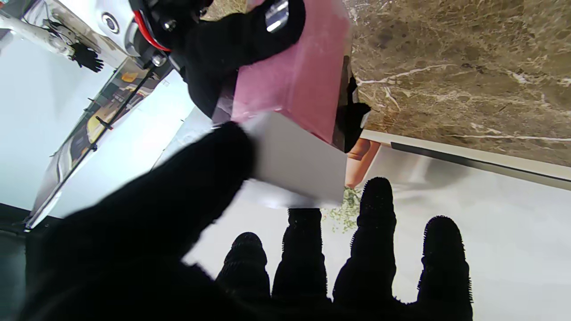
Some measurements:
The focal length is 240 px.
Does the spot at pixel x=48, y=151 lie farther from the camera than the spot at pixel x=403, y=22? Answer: Yep
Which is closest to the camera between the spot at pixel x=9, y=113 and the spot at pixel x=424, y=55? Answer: spot at pixel x=424, y=55
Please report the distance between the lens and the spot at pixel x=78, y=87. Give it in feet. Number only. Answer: 8.3
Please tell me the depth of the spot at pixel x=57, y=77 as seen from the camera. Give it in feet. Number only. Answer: 7.9
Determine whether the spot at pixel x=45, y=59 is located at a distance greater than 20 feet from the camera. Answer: Nope
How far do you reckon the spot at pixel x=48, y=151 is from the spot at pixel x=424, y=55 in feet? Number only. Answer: 12.4
